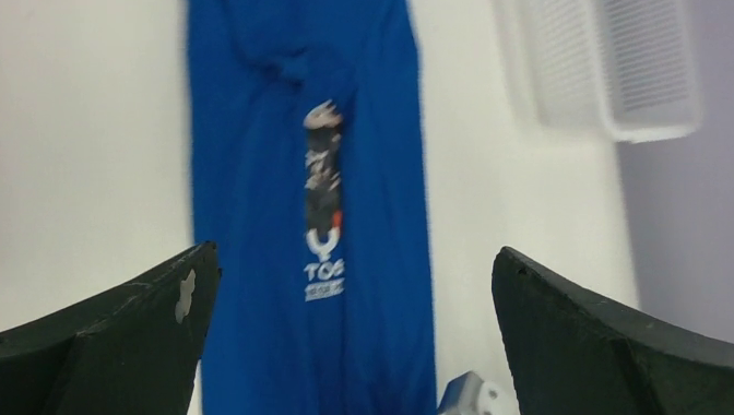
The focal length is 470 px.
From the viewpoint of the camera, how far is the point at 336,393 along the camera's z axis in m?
0.436

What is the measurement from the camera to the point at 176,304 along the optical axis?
0.114 m

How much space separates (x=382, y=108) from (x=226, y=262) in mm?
221

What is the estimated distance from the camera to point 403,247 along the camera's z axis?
484 millimetres

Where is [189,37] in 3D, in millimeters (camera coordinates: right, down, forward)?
(-147, -141, 381)

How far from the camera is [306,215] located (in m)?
0.428

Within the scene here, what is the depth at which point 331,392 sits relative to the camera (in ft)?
1.420

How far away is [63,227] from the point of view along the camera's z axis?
0.325 m

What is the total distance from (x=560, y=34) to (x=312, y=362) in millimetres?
494

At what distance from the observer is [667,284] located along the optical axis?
774 mm

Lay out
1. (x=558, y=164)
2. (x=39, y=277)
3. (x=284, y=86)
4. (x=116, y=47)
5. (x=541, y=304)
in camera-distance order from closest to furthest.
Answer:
(x=541, y=304) → (x=39, y=277) → (x=116, y=47) → (x=284, y=86) → (x=558, y=164)

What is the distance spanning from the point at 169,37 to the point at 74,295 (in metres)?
0.212

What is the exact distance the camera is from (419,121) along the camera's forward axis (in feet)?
1.675

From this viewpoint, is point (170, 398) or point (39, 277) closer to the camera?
point (170, 398)

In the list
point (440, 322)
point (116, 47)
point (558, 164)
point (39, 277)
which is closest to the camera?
point (39, 277)

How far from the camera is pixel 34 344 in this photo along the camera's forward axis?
7.1cm

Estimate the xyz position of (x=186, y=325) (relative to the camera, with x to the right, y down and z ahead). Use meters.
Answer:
(-0.047, 0.031, 0.121)

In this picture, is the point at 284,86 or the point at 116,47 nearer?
the point at 116,47

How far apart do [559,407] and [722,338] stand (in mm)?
809

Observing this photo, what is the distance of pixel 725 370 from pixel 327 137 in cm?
41.0

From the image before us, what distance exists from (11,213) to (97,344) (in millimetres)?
301

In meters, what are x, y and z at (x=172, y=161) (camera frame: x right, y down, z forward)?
(-0.156, -0.037, 0.369)

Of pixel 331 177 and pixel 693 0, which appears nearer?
pixel 331 177
